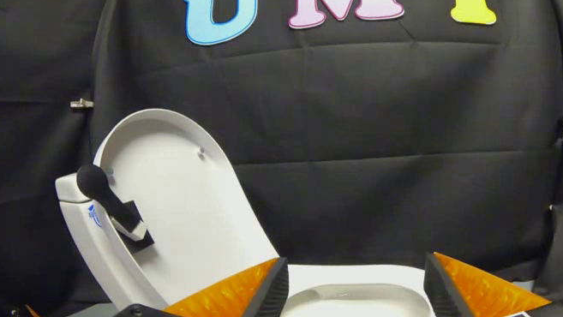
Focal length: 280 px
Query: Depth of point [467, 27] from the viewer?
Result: About 62.5 centimetres.
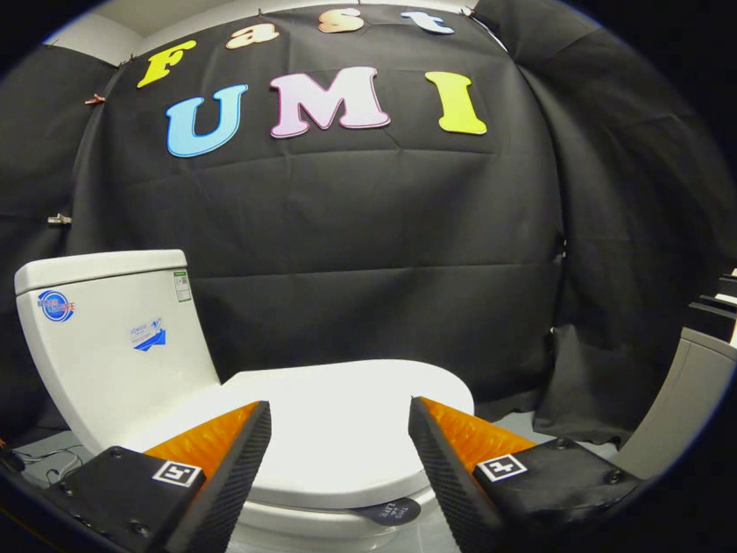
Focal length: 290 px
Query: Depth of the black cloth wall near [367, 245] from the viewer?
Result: About 76.6 centimetres.
